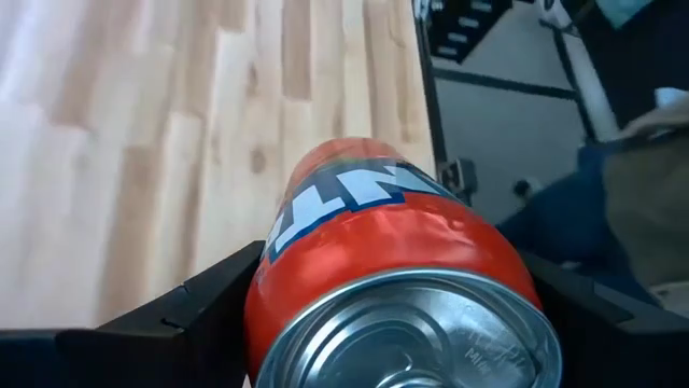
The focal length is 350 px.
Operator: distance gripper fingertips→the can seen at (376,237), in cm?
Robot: 5.2
